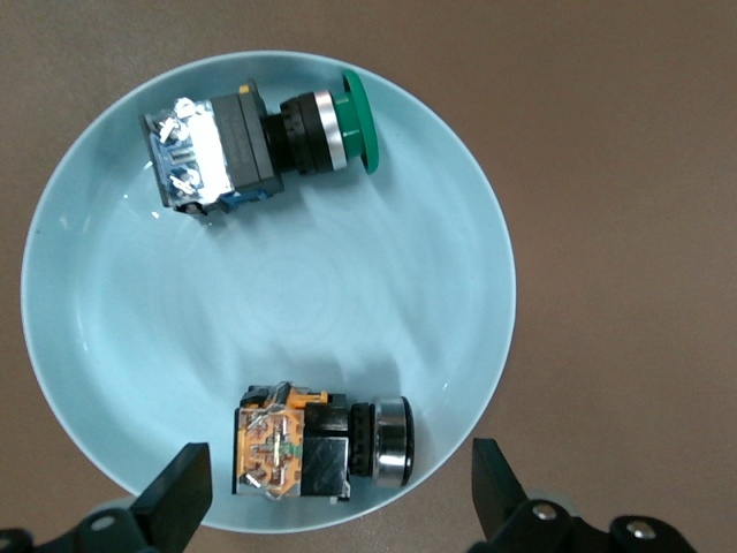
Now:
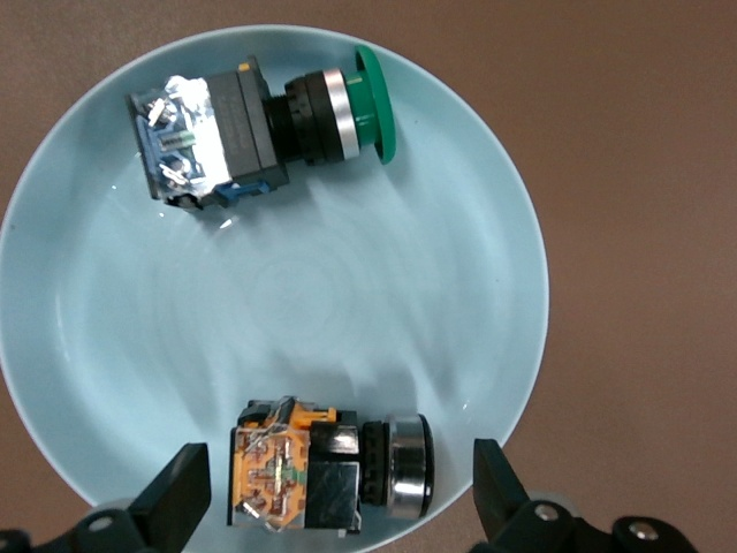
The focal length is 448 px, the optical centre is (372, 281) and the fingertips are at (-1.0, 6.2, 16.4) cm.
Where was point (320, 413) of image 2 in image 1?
[313, 395]
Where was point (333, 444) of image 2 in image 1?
[324, 422]
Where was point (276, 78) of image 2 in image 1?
[272, 97]
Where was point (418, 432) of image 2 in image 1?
[400, 412]
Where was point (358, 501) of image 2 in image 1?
[347, 472]
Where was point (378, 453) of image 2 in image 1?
[364, 430]
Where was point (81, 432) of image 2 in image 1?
[100, 416]
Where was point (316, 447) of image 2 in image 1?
[310, 425]
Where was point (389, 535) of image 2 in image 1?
[375, 503]
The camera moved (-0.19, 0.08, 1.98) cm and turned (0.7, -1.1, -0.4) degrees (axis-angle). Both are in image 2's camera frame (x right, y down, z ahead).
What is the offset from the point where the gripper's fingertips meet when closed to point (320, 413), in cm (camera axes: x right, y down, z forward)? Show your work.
In image 1: (313, 395)
Lens distortion: small
Without the rotation = (313, 395) rotated by (-0.7, 1.1, 0.4) degrees = (321, 400)
Disparity in y = 400 - 413 = -13 px
Pixels from centre = 400 - 281 = 119 px
Depth = (focal length · move down - pixels from centre · move ahead) / disparity = (448 · 0.08 - 119 · 1.98) / (-13) = (35.84 - 235.62) / (-13) = -199.78 / (-13) = 15.4 cm
Right of the camera = (x - centre x) · depth / focal length = (320 - 372) · 15.4 / 448 = -1.8 cm
Down from the camera = (y - centre y) · depth / focal length = (413 - 281) · 15.4 / 448 = 4.5 cm
From the fingertips = (right, down, depth) - fingertips = (-1.8, 4.5, 15.4) - (-1.0, 6.2, 16.4) = (-0.8, -1.7, -1.0) cm
Between the fingers? maybe
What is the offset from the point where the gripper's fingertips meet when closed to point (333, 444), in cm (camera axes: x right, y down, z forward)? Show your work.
In image 1: (324, 422)
Lens distortion: small
Without the rotation = (324, 422) rotated by (-0.7, 1.1, 0.4) degrees = (332, 427)
Disparity in y = 427 - 444 = -17 px
Pixels from centre = 427 - 281 = 146 px
Depth = (focal length · move down - pixels from centre · move ahead) / disparity = (448 · 0.08 - 146 · 1.98) / (-17) = (35.84 - 289.08) / (-17) = -253.24 / (-17) = 14.9 cm
Right of the camera = (x - centre x) · depth / focal length = (333 - 372) · 14.9 / 448 = -1.3 cm
Down from the camera = (y - centre y) · depth / focal length = (444 - 281) · 14.9 / 448 = 5.4 cm
From the fingertips = (right, down, depth) - fingertips = (-1.3, 5.4, 14.9) - (-1.0, 6.2, 16.4) = (-0.3, -0.8, -1.5) cm
Between the fingers? yes
